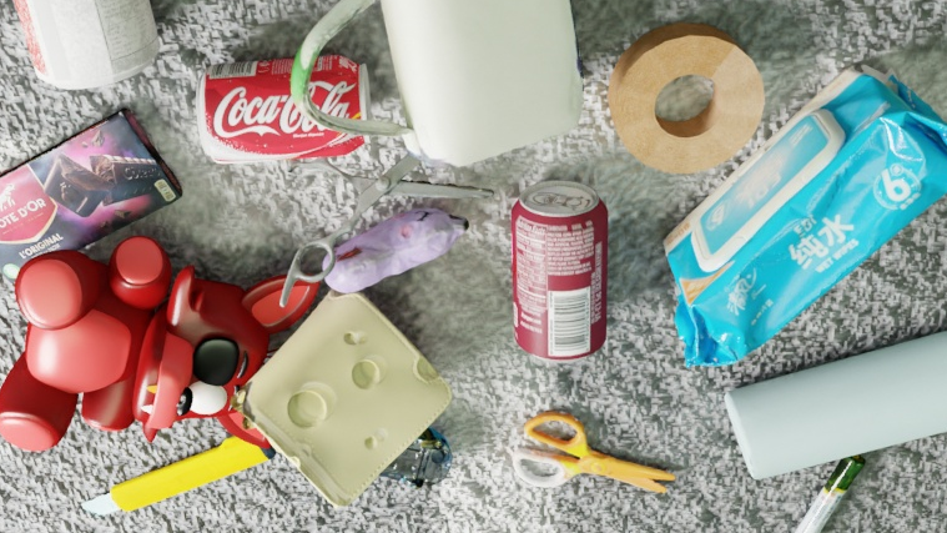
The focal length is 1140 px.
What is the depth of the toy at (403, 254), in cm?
76.7
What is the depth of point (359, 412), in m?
0.74
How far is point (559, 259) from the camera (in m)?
0.74
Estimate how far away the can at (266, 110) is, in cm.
72.9
